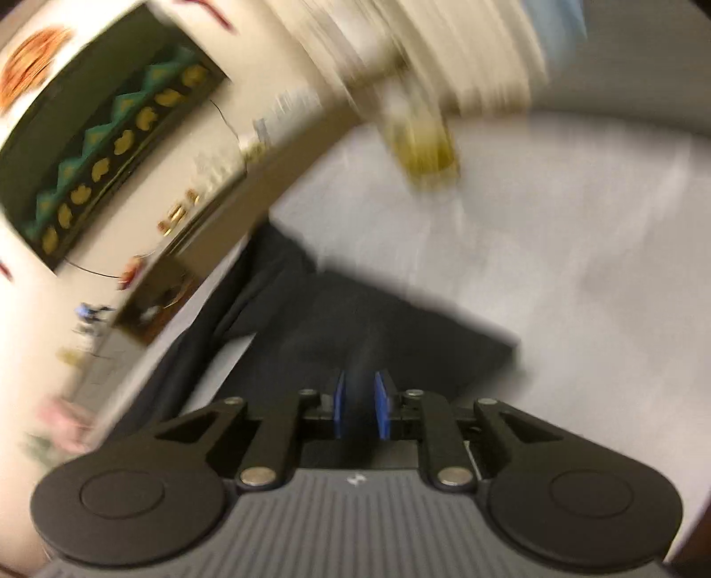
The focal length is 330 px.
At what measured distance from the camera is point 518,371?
0.528 ft

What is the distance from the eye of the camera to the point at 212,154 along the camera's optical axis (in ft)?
4.818

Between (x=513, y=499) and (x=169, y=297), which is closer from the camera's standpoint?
(x=513, y=499)

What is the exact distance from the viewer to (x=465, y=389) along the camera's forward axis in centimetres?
17.1

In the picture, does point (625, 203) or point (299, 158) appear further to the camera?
point (299, 158)

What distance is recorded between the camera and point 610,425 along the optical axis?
11.2cm

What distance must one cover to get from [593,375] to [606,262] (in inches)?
3.04

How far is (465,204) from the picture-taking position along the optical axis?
0.928 ft

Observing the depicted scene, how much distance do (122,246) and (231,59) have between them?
114.9 cm

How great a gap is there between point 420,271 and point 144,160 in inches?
65.64

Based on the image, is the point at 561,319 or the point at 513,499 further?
the point at 561,319

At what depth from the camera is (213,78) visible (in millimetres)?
1221

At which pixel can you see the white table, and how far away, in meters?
(578,276), 0.171 meters

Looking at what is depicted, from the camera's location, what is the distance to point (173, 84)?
1.143m

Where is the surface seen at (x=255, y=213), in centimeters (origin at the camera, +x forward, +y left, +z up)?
(141.6, 47.8, 42.0)

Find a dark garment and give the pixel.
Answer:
[356, 320]

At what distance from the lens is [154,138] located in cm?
122.5

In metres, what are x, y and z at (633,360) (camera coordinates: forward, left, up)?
(0.121, -0.136, -0.027)

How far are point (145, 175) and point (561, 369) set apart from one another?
5.970ft
